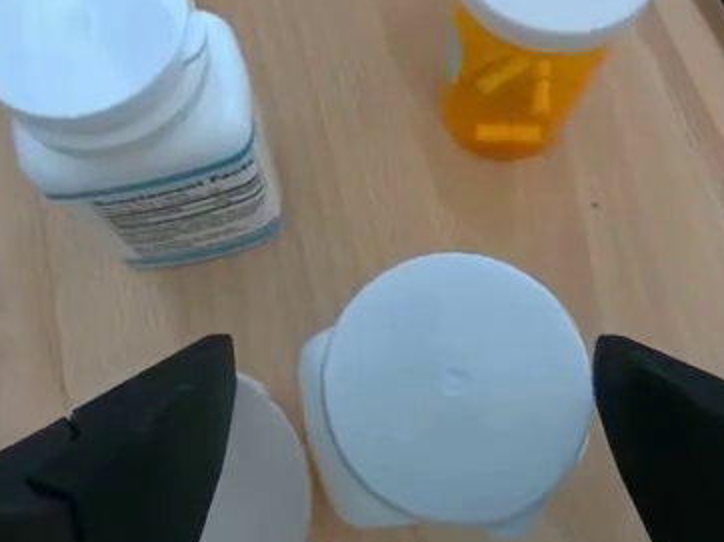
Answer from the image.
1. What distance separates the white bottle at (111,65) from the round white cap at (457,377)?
The distance is about 0.078 meters.
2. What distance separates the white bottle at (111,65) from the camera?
It's 0.112 meters away.
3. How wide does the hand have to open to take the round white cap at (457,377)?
Something like 0.038 meters.
